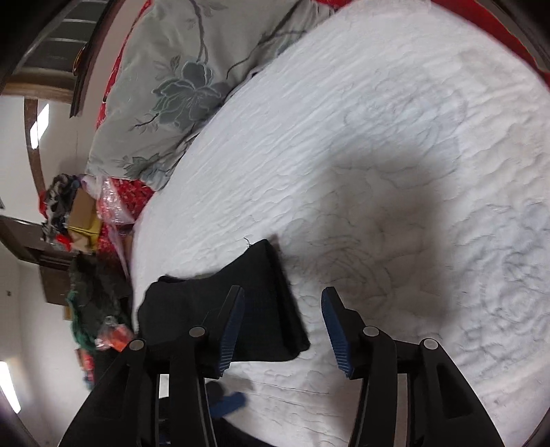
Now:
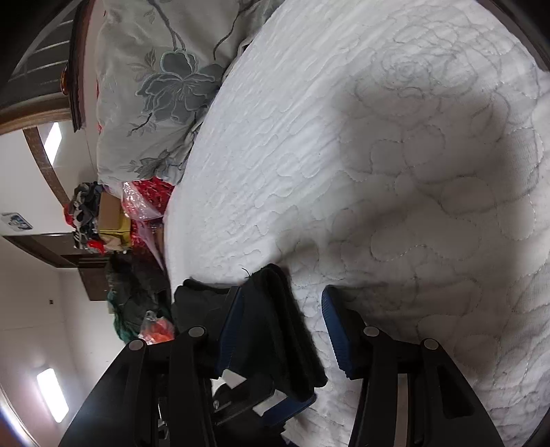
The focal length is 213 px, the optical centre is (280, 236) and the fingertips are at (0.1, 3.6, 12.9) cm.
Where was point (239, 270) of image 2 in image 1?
[227, 256]
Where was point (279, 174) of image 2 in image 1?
[278, 173]
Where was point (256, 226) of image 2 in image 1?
[250, 215]
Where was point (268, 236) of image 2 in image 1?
[262, 221]
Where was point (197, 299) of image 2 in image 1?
[179, 292]
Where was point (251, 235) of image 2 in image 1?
[244, 223]
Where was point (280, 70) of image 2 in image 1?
[287, 97]
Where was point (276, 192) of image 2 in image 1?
[274, 187]
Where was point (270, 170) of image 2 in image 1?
[270, 171]
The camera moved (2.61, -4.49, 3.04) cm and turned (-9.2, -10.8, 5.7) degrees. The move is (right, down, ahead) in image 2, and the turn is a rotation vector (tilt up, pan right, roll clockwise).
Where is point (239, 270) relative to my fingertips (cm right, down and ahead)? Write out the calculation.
Same point in image 1: (227, 256)
Lens distortion: small
Without the rotation = (227, 256) rotated by (9.2, 10.8, -5.7) degrees = (269, 225)
Parallax in y = 225 - 270 = -45 px
Pixels from centre = 225 - 236 = -11 px
Depth = (focal length * move down - pixels from centre * move ahead) / parallax = (213 * (-4.49) - (-11) * 3.04) / (-45) = (-956.37 - (-33.44)) / (-45) = -922.93 / (-45) = 20.5 cm
Right of the camera = (x - centre x) * depth / focal length = (239 - 280) * 20.5 / 213 = -3.9 cm
Down from the camera = (y - centre y) * depth / focal length = (270 - 236) * 20.5 / 213 = 3.3 cm
Offset = (right, down, depth) - fingertips = (-3.9, 3.3, 20.5) - (0.1, 3.6, 12.9) = (-4.0, -0.3, 7.6) cm
If I closed now, would that point be between the fingertips? no
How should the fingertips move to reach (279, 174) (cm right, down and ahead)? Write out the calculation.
Same point in image 1: (278, 173)
Lens distortion: small
Without the rotation = (278, 173) rotated by (9.2, 10.8, -5.7) degrees = (311, 131)
Parallax in y = 131 - 174 = -43 px
Pixels from centre = 131 - 236 = -105 px
Depth = (focal length * move down - pixels from centre * move ahead) / parallax = (213 * (-4.49) - (-105) * 3.04) / (-43) = (-956.37 - (-319.2)) / (-43) = -637.17 / (-43) = 14.8 cm
Right of the camera = (x - centre x) * depth / focal length = (279 - 280) * 14.8 / 213 = -0.1 cm
Down from the camera = (y - centre y) * depth / focal length = (174 - 236) * 14.8 / 213 = -4.3 cm
Offset = (right, down, depth) - fingertips = (-0.1, -4.3, 14.8) - (0.1, 3.6, 12.9) = (-0.2, -7.9, 1.9) cm
If I closed now, would that point be between the fingertips? no
